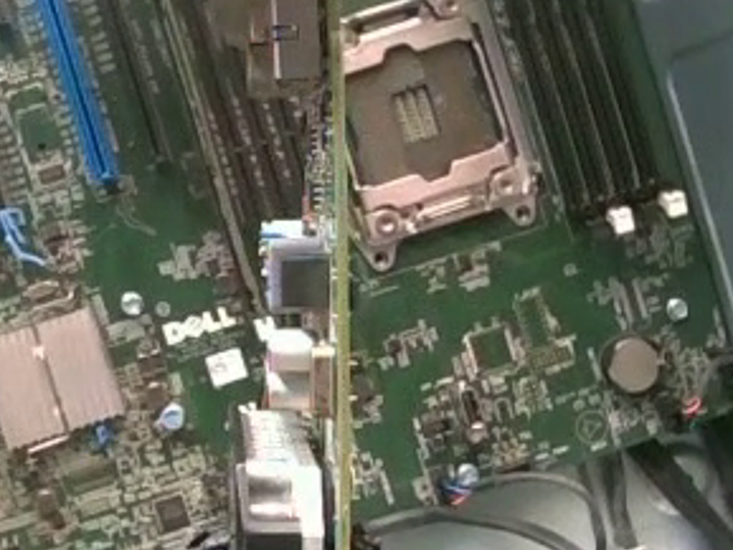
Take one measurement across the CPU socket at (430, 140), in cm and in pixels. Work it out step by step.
Real size ≈ 8.4 cm
Edges: (387, 5), (456, 222)
Size in pixels = √((456 − 387)² + (222 − 5)²) = 228 px
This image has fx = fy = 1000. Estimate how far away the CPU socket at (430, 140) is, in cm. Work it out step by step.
Distance = focal length × real size ÷ size in pixels = 1000 × 8.4 ÷ 228 = 36.8 cm
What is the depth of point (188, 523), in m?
0.372
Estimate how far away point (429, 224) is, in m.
0.368
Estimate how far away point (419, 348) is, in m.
0.374
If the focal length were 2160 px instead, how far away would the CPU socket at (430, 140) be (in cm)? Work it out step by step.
Distance = focal length × real size ÷ size in pixels = 2160 × 8.4 ÷ 228 = 79.6 cm
